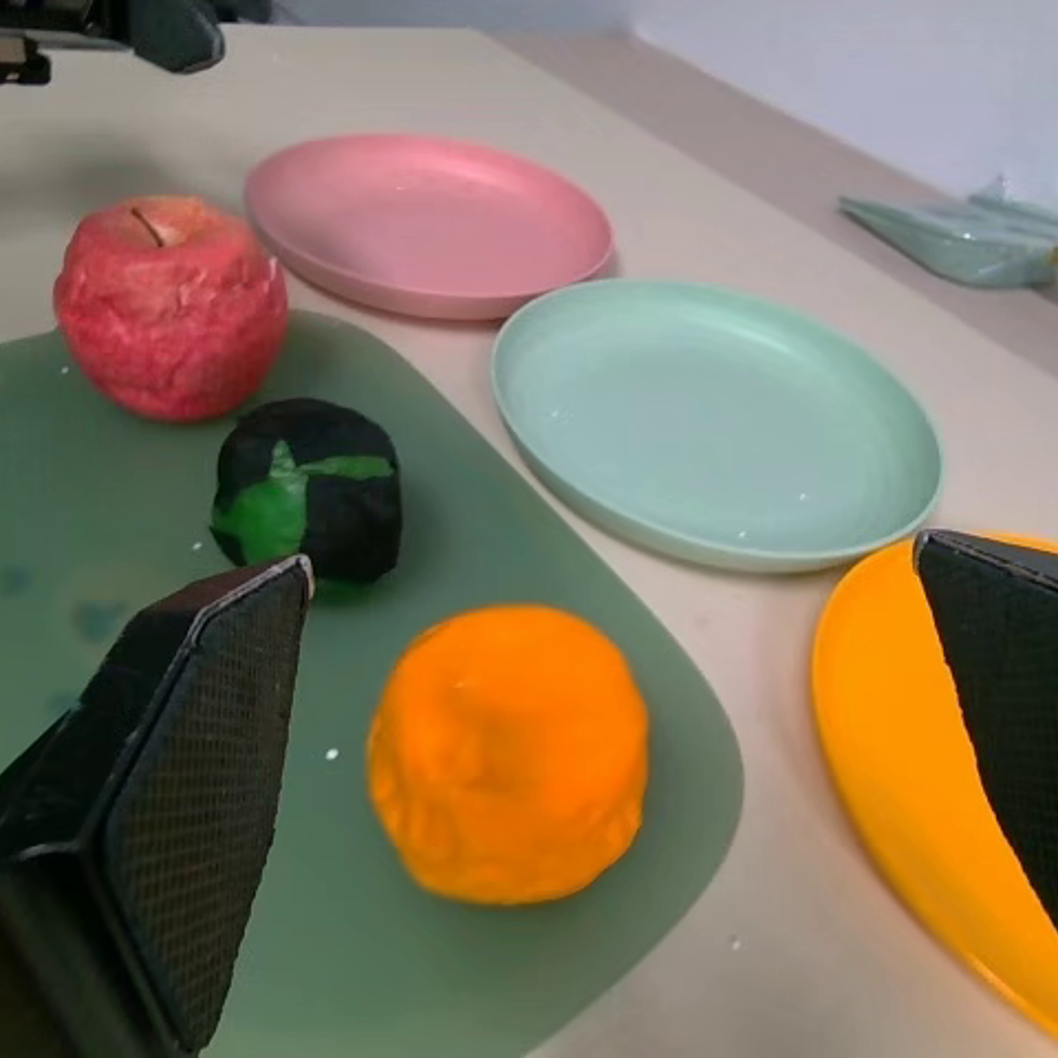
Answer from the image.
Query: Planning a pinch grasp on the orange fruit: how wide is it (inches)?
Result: 2.5
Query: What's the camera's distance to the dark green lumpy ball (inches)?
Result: 9.7
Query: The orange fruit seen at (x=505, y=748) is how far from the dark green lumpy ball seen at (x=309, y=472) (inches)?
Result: 4.0
